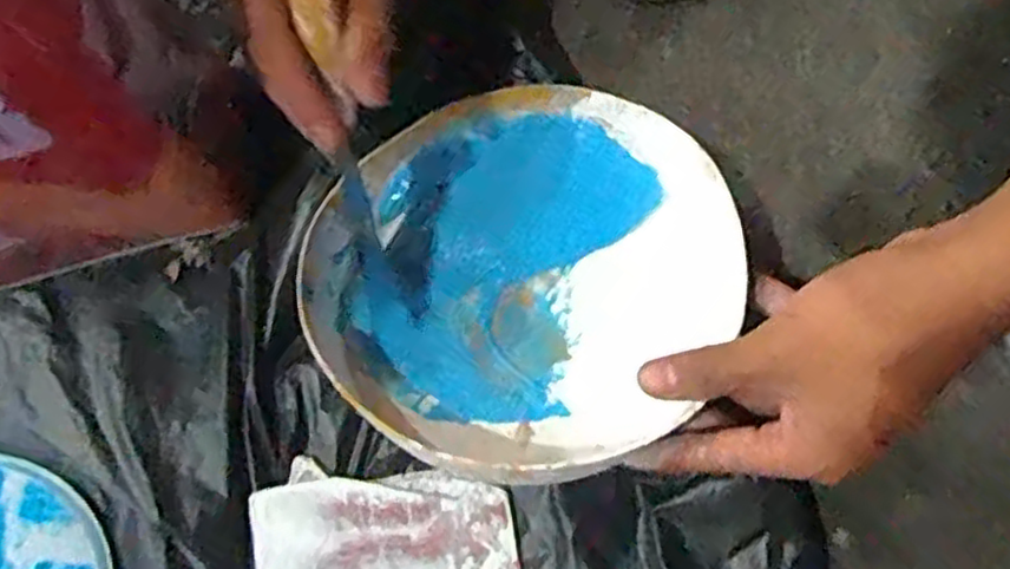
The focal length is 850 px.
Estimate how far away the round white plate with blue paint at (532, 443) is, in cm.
41.0
